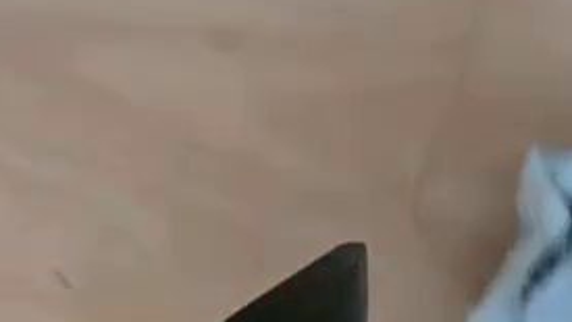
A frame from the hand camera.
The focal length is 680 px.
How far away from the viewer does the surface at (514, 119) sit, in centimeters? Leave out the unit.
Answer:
12.8
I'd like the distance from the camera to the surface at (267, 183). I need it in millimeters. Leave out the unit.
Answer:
144
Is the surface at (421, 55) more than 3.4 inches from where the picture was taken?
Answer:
yes
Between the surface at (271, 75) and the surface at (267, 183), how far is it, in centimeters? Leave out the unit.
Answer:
2.3
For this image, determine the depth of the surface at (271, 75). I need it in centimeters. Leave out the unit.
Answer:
13.8
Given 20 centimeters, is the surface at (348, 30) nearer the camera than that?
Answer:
yes
